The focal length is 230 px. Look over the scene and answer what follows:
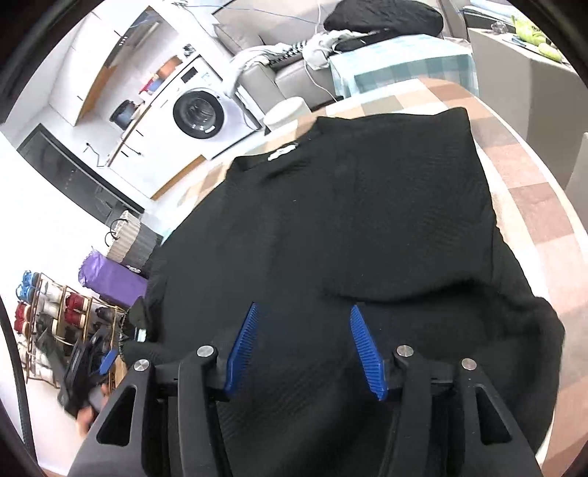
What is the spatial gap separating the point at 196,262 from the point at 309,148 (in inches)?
9.73

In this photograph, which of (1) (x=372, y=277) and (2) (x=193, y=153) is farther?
(2) (x=193, y=153)

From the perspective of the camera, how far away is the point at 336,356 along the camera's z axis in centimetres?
16.0

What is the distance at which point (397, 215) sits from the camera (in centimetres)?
18.5

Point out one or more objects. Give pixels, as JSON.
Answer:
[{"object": "checked tablecloth", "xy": [522, 176]}]

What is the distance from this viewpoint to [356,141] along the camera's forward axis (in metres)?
0.263

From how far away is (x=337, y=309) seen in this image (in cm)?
18.2

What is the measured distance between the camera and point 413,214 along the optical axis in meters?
0.176

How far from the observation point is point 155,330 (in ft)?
0.954

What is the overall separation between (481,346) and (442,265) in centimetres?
6.8

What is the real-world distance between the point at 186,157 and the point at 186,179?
260 millimetres

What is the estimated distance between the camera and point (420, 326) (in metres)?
0.140

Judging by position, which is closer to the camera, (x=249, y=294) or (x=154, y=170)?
(x=249, y=294)

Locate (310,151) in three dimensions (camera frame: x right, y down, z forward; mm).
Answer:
(12, -150, 311)

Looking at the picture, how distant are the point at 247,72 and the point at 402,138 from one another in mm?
1471

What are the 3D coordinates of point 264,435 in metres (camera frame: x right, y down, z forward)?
(-0.031, 0.153, 0.136)

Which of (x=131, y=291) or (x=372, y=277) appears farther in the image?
(x=131, y=291)

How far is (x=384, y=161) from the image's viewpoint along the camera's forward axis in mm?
222
